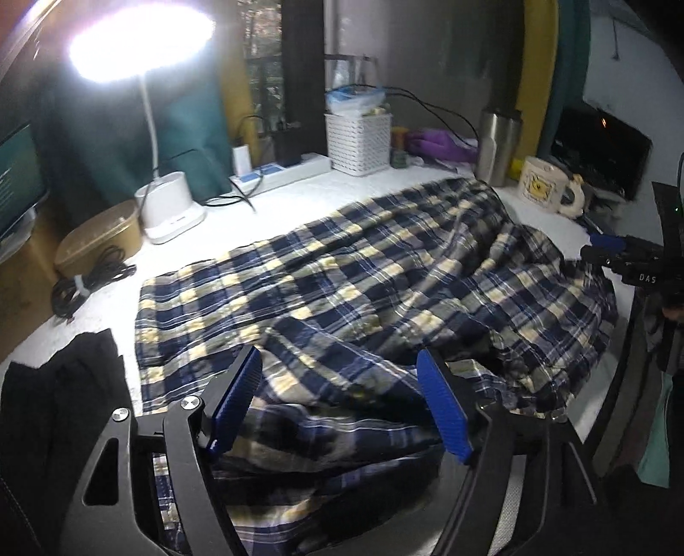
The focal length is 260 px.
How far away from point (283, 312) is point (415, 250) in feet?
0.497

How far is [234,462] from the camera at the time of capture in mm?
107

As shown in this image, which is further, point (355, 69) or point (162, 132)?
point (355, 69)

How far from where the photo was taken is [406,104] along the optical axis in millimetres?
462

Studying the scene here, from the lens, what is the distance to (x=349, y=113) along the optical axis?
38.0 centimetres

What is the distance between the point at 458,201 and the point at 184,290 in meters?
0.355

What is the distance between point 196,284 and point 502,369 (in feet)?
0.942

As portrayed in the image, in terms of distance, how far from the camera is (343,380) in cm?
13.5

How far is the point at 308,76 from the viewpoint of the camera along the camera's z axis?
39.9cm

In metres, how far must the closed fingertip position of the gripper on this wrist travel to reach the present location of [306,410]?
0.040

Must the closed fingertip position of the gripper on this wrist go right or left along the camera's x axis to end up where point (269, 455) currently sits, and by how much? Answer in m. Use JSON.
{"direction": "left", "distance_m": 0.034}

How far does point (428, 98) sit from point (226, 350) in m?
0.770

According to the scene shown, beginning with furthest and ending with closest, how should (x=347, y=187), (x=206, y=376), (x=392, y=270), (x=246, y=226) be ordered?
(x=347, y=187) > (x=246, y=226) > (x=392, y=270) > (x=206, y=376)

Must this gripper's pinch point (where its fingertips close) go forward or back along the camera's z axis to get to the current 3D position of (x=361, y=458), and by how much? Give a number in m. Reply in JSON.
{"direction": "back", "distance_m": 0.022}

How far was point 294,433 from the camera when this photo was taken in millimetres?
113

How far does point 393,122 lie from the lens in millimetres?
530

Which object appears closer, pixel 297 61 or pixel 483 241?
pixel 483 241

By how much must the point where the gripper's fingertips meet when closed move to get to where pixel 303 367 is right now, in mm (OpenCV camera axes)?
(-22, 17, 22)

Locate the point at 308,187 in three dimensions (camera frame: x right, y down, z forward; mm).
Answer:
(-53, -161, 426)

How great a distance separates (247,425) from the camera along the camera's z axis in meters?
0.110

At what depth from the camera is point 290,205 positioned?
38.5 cm

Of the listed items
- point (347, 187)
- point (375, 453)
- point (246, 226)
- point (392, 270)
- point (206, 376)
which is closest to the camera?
point (375, 453)

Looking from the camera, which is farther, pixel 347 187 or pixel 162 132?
pixel 347 187

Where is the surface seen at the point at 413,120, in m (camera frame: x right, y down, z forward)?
(0.169, -0.375, 0.508)

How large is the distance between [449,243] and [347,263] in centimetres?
11.3

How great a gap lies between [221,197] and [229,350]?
32.7cm

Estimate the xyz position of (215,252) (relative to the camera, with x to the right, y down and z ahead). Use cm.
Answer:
(-15.7, -3.7, 30.3)
